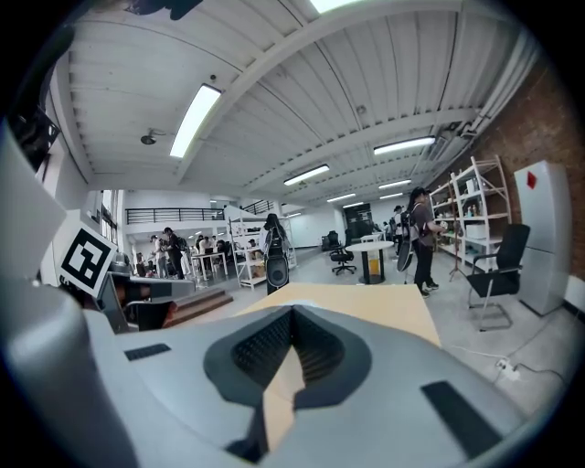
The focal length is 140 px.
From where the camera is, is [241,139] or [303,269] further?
[303,269]

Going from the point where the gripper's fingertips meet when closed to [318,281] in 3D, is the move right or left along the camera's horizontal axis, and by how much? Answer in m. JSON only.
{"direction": "right", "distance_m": 0.621}

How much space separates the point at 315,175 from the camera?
3.97 metres

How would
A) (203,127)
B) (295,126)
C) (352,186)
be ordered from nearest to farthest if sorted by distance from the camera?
(203,127), (295,126), (352,186)

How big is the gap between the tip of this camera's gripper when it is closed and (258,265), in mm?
3803

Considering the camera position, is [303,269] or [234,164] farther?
[303,269]

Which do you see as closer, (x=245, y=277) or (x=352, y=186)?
(x=245, y=277)

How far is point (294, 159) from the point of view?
2.85m

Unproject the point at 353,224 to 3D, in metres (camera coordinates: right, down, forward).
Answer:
(2.514, -0.491, 5.484)

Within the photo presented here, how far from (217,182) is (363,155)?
3820 millimetres

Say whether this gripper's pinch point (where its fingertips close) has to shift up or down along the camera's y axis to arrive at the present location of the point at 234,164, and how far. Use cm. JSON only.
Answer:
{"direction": "up", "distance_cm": 160.0}

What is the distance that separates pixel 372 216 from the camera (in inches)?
205.00

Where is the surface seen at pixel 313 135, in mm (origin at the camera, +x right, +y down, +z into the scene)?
(358, -1802, 2144)

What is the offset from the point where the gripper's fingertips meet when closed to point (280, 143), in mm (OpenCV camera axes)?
(-232, -1760, 2165)

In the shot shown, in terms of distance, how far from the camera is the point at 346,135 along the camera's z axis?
2.16 m

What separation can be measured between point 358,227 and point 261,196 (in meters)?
4.01

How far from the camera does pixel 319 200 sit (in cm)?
542.1

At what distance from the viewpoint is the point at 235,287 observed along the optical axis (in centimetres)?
338.7

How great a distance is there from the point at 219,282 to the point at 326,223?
14.689 ft

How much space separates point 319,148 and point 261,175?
1.65 m

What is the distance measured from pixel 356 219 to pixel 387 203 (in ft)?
4.83

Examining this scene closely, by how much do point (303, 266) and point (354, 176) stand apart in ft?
11.77

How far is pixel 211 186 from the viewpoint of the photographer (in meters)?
3.17

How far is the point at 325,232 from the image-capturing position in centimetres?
567.6

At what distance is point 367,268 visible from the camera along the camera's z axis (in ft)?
8.26

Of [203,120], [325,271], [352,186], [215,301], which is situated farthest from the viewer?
[352,186]

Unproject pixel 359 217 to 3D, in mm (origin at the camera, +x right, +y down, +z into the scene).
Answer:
(2749, -788, 5350)
